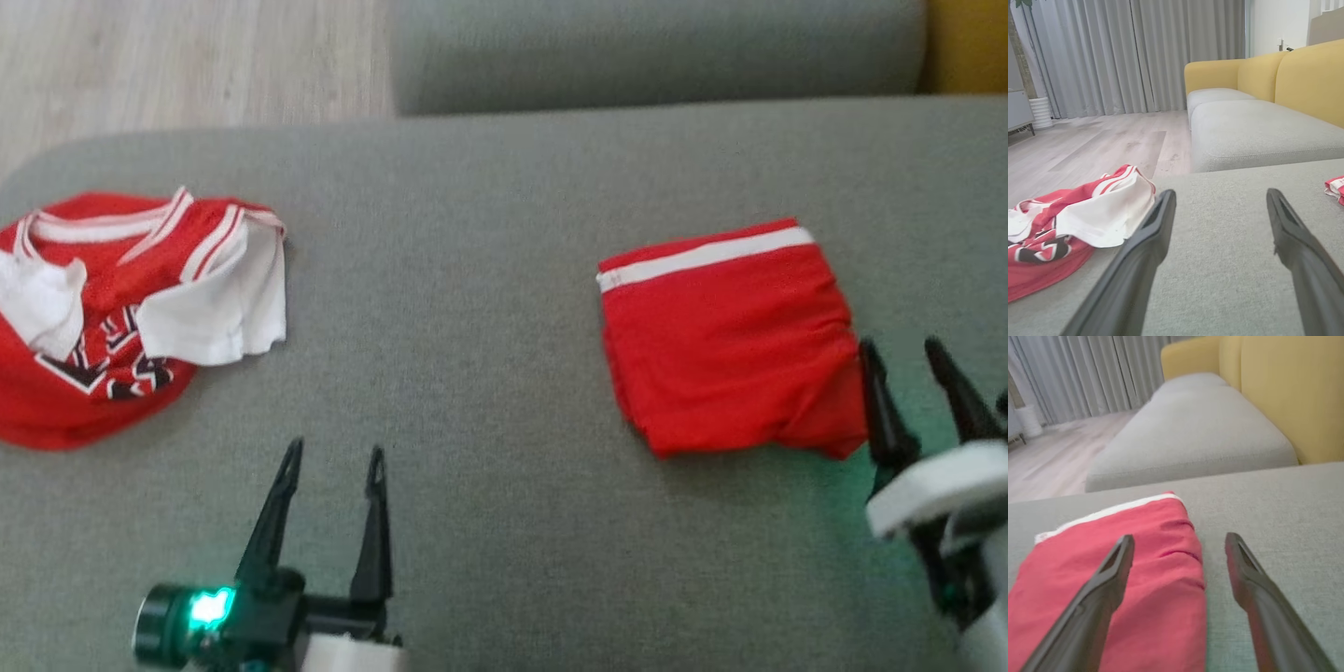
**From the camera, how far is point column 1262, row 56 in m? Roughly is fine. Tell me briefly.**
1.9 metres, roughly.

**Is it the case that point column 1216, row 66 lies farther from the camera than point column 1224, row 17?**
nope

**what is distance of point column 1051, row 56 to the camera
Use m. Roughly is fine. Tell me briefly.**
Looks like 3.6 metres.

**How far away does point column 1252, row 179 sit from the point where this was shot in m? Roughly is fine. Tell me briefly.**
Depth: 0.4 metres.

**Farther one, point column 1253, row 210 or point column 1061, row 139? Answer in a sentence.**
Point column 1061, row 139 is the farther one.

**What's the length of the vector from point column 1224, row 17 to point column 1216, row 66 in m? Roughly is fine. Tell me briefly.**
About 1.1 metres, straight-line.

